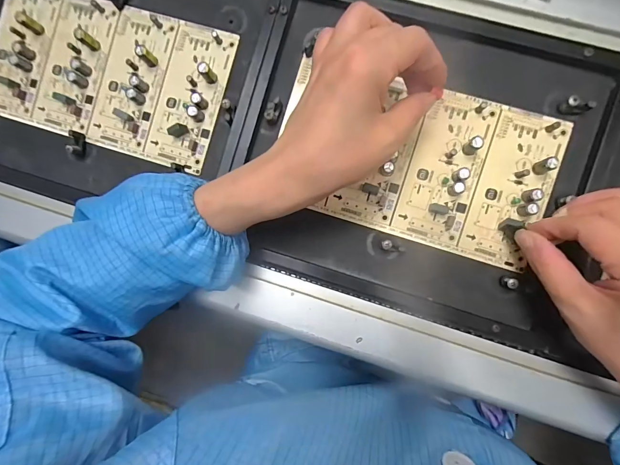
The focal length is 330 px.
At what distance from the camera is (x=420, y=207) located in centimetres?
27.8

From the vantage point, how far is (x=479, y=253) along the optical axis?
0.275 m

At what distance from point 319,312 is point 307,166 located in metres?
0.136

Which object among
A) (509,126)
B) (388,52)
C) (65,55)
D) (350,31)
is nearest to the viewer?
(388,52)

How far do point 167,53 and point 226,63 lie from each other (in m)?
0.055

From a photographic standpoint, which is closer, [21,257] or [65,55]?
[21,257]

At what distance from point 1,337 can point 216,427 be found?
13.1 centimetres

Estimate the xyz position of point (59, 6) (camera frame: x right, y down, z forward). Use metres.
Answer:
(-0.232, -0.208, 0.304)

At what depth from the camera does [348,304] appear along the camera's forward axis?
0.277 meters

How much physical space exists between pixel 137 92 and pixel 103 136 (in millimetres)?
52

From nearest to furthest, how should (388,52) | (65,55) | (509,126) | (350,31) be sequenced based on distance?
(388,52) → (350,31) → (509,126) → (65,55)

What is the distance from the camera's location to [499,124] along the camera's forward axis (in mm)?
275

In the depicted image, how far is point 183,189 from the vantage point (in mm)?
209

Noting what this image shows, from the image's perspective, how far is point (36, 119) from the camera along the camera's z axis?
304 millimetres

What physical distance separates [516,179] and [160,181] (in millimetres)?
271

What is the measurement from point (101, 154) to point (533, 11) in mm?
383

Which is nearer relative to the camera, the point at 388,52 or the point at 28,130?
the point at 388,52

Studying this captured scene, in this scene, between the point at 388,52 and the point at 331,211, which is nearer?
the point at 388,52

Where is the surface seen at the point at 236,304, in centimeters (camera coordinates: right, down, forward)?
(-6.4, 6.3, 28.1)

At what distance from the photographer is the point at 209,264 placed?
206 millimetres

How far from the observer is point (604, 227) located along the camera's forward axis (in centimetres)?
20.4

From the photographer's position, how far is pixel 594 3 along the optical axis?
0.262 m

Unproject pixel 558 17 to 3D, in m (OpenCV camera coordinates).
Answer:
(0.192, -0.166, 0.263)
